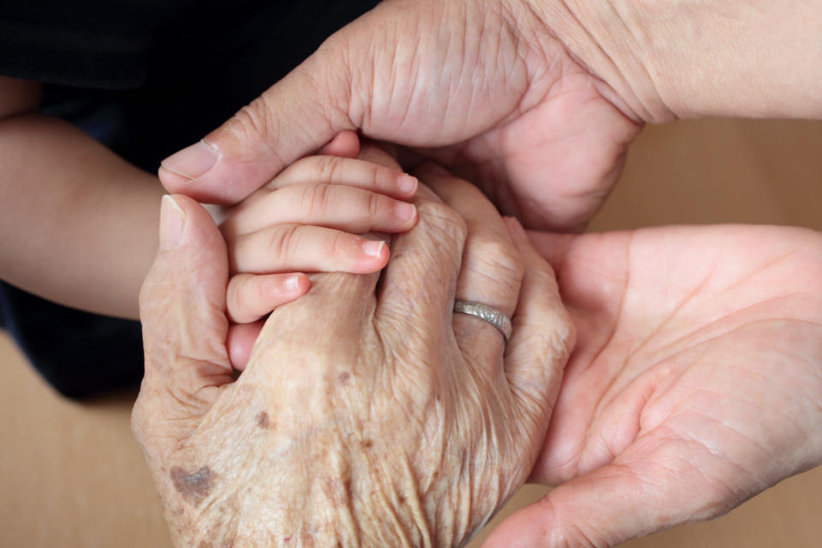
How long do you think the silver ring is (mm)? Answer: Roughly 19 millimetres
